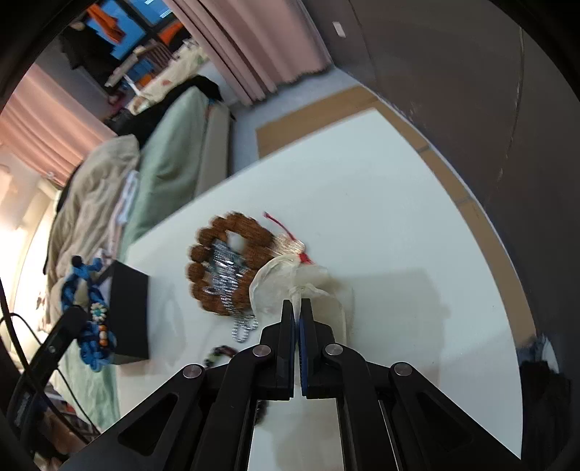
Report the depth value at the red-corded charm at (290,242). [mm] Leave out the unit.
177
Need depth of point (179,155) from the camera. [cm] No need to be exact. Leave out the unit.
61
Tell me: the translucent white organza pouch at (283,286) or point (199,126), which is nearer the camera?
translucent white organza pouch at (283,286)
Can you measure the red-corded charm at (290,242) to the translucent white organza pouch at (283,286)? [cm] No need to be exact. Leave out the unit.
6
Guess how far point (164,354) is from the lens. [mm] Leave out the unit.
193
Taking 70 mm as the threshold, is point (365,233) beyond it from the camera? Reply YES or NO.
YES
